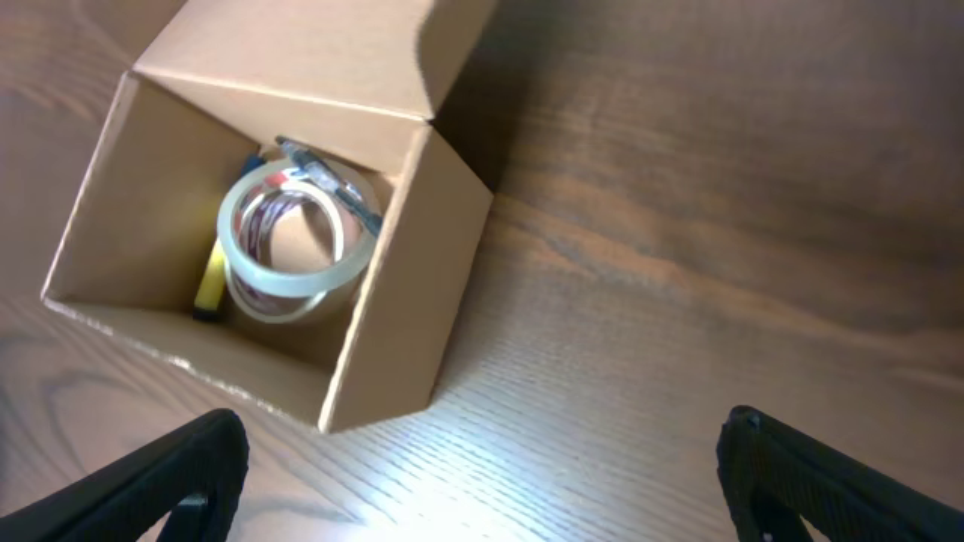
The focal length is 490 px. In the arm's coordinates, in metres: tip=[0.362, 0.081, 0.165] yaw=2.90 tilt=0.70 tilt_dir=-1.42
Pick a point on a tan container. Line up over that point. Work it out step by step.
Tan container: at (329, 73)
Going straight down, the gripper lands at: (580, 400)
Gap right in the image ≈ -0.099 m
Gap up in the image ≈ 0.152 m
Image right, in the arm's axes = (cos(yaw), sin(yaw)) = (cos(2.90), sin(2.90)) = (-0.971, 0.239)
Image up, in the arm's axes = (-sin(yaw), cos(yaw)) = (-0.239, -0.971)
Move = gap right × image right + gap up × image up = -0.099 × (-0.971, 0.239) + 0.152 × (-0.239, -0.971) = (0.060, -0.171) m
New position = tip + move = (0.362, 0.081) + (0.060, -0.171) = (0.422, -0.090) m
Distance to move = √(0.060² + (-0.171)²) = 0.181 m
Already lined up (within 0.02 m)? 0.181 ≥ 0.02, so no
